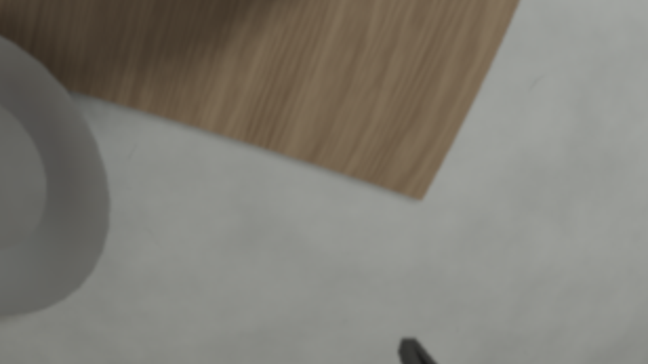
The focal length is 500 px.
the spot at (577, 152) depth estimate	27.8 cm
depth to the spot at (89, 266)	24.4 cm
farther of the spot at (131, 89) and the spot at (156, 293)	the spot at (156, 293)
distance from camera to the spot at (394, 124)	25.2 cm
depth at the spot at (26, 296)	25.1 cm
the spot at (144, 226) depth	26.1 cm
